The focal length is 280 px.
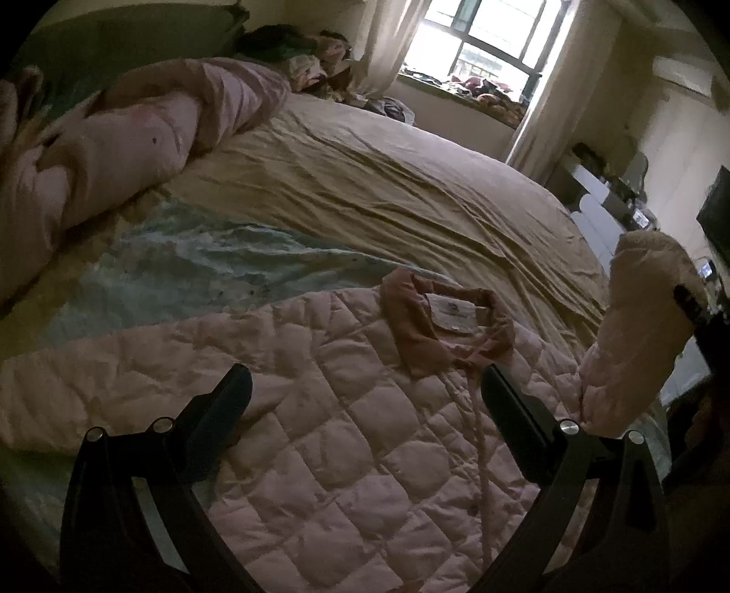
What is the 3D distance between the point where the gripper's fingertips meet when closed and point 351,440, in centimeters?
18.5

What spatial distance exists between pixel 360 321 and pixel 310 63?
1.732 metres

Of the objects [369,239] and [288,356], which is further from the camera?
[369,239]

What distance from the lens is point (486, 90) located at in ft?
6.337

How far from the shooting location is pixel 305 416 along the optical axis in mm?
270

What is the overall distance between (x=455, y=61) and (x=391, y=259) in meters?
3.017

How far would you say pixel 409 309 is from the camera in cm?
38.9

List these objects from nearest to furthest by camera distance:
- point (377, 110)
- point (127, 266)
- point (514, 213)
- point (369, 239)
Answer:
1. point (127, 266)
2. point (369, 239)
3. point (514, 213)
4. point (377, 110)

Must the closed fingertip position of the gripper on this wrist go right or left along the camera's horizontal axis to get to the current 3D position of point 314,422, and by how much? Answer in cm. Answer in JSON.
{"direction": "left", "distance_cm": 5.3}

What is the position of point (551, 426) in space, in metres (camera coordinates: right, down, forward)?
(0.058, 0.042, 0.066)

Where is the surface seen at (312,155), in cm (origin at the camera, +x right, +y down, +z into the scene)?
(-15.3, -39.6, 74.3)

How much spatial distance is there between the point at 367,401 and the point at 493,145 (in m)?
2.686

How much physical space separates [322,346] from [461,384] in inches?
7.46

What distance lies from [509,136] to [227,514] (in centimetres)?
291.4

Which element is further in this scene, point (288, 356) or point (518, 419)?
point (288, 356)

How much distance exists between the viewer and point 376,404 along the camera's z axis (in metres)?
0.304

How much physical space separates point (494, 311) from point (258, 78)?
930 millimetres

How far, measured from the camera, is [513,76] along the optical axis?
205.8cm

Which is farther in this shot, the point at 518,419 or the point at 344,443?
the point at 344,443

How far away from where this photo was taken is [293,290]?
1.325ft

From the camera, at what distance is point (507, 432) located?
81 mm

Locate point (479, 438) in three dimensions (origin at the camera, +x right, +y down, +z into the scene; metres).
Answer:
(0.145, 0.186, 0.299)

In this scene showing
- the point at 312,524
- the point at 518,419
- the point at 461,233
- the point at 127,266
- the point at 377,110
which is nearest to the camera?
the point at 518,419

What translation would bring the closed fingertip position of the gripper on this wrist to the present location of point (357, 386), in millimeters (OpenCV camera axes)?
(-9, 75, 181)

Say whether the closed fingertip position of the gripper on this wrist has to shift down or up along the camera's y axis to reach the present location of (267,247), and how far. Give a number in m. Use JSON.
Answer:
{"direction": "up", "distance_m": 0.109}

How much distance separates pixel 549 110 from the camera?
1677 millimetres

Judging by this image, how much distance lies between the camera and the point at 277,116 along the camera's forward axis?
0.943 meters
